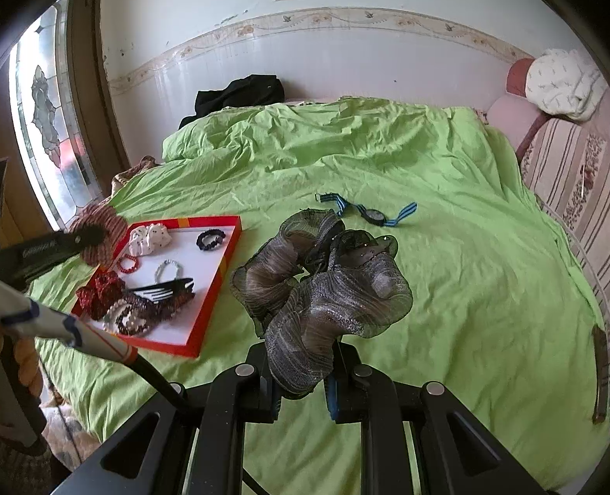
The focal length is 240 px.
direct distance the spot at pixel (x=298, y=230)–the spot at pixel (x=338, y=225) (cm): 2.1
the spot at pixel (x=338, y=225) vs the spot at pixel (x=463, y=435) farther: spot at pixel (x=338, y=225)
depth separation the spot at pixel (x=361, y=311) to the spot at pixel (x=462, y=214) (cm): 34.0
